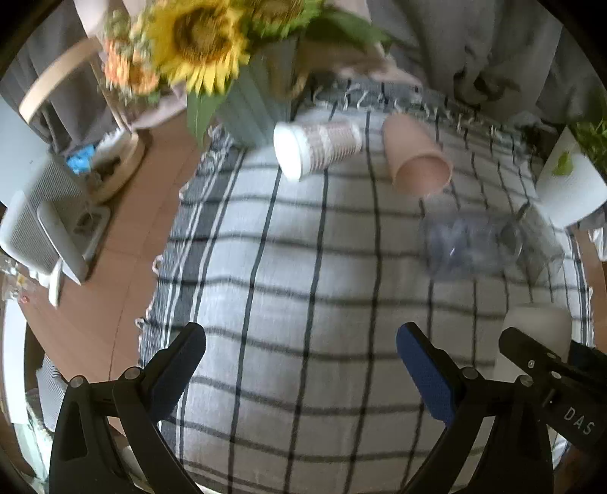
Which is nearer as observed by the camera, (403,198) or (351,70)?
(403,198)

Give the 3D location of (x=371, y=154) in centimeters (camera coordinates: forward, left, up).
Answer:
(29.2, -9.9, 14.3)

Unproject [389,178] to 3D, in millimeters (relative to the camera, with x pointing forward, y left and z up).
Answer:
(273, -114, 102)

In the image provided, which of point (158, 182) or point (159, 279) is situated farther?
point (158, 182)

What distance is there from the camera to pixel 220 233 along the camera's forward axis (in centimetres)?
26.2

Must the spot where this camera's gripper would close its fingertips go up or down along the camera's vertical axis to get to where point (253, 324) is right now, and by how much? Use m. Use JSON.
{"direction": "down", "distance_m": 0.030}

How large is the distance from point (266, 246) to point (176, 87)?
437mm

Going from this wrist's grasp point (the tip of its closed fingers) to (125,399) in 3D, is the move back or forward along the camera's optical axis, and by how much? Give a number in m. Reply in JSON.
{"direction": "back", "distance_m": 0.083}

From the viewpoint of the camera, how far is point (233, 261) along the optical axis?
0.803ft

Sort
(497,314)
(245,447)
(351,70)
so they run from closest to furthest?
(245,447) < (497,314) < (351,70)

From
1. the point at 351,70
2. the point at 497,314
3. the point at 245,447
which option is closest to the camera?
the point at 245,447

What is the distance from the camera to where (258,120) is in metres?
0.265

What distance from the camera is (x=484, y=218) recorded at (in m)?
0.239

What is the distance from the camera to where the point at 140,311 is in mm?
237

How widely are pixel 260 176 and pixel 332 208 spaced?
0.105m

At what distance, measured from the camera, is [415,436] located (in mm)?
158

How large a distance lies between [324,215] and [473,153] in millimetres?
295

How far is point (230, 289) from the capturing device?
0.232 m

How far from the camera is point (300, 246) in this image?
24.5cm

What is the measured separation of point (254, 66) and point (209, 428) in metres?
0.376

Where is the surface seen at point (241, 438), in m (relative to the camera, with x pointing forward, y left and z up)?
(0.173, 0.058, -0.177)

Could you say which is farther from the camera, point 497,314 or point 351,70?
point 351,70

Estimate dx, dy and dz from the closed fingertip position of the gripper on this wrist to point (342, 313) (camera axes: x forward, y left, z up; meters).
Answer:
(0.084, -0.040, -0.018)

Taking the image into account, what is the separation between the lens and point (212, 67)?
0.130 meters

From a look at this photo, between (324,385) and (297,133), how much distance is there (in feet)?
0.831

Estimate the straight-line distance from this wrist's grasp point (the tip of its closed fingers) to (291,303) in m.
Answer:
0.093

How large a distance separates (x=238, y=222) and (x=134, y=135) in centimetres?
36.1
